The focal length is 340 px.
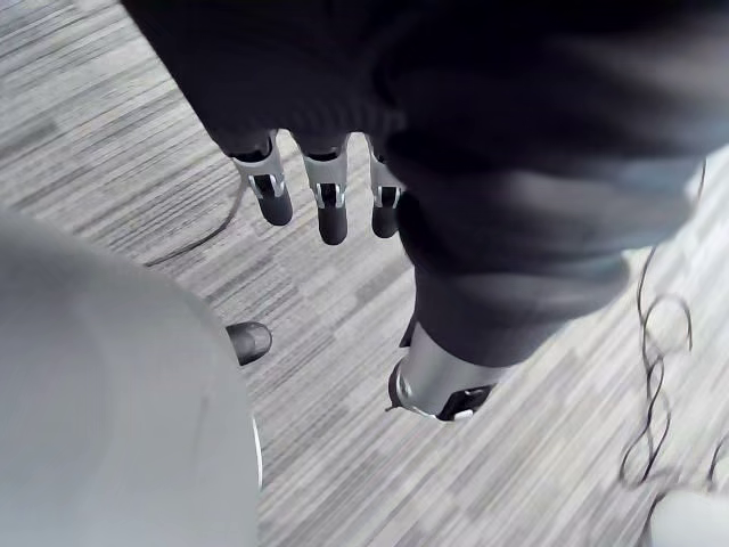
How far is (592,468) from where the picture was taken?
84.5cm

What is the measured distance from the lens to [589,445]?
84.2 cm

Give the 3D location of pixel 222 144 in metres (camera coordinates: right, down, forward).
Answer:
(-0.046, -0.043, 0.106)

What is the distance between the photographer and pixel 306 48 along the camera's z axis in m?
0.063

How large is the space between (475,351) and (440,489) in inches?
27.97

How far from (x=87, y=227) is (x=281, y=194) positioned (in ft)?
1.733

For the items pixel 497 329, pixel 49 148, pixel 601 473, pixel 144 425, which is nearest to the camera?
pixel 497 329

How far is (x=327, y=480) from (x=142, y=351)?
557mm

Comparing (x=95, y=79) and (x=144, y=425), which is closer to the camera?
(x=144, y=425)

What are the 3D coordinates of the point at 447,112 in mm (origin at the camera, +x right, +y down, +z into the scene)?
(13, -30, 61)

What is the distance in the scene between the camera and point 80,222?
1.707 ft

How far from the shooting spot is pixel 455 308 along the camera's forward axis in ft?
0.316

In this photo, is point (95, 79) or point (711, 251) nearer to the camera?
point (95, 79)

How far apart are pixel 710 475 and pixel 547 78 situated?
57.49 inches

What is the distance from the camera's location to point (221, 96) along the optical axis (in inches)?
3.07

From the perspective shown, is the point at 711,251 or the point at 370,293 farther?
the point at 711,251

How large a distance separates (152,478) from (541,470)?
0.864 m

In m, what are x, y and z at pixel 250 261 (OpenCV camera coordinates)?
(-0.208, -0.041, 0.586)

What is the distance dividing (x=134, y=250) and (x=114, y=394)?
47.6 cm

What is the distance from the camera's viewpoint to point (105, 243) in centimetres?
52.8

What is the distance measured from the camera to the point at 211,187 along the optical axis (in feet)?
1.861

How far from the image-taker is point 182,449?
0.169 m

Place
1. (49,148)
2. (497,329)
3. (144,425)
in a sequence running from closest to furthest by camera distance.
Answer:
(497,329) < (144,425) < (49,148)
